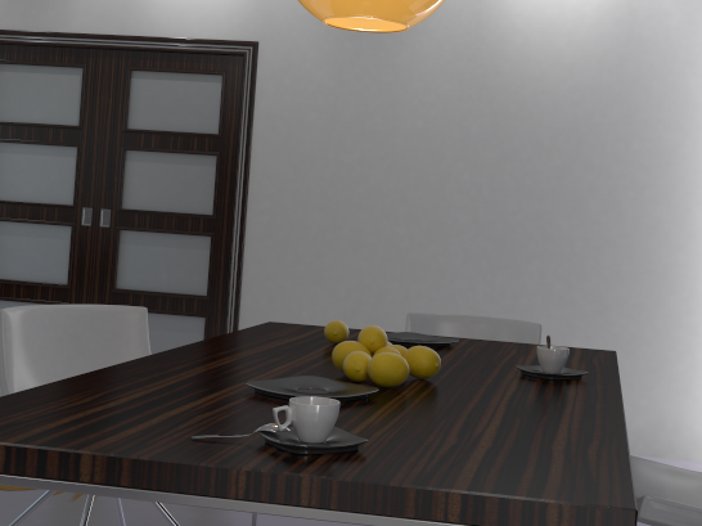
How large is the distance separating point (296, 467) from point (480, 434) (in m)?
0.46

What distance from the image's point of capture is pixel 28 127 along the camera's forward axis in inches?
260

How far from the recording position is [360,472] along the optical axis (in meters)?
1.67

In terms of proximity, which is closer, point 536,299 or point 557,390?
point 557,390

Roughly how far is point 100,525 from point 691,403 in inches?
124

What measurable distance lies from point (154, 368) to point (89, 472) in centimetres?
87

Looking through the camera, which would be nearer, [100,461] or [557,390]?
[100,461]

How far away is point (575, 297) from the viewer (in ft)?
19.5

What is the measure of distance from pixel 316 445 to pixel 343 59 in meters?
4.62

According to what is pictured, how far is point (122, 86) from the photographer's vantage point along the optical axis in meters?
6.48

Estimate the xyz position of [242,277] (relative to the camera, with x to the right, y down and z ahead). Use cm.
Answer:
(-59, 8, 633)

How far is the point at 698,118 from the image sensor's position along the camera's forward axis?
19.0 feet

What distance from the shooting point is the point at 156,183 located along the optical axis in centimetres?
647

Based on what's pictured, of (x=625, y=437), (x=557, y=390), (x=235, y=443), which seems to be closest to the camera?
(x=235, y=443)

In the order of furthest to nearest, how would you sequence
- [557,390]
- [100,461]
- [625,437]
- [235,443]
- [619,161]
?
[619,161] → [557,390] → [625,437] → [235,443] → [100,461]

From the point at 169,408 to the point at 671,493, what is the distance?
5.11 feet

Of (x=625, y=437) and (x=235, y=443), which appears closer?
(x=235, y=443)

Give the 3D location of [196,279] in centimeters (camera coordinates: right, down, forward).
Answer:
(-86, 9, 643)

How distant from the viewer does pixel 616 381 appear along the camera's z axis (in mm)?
2828

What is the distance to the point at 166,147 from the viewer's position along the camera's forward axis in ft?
21.1

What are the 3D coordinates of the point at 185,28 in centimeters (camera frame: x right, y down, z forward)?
(-92, -130, 637)

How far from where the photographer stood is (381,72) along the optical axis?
6.13 m

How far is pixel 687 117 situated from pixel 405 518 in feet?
15.2
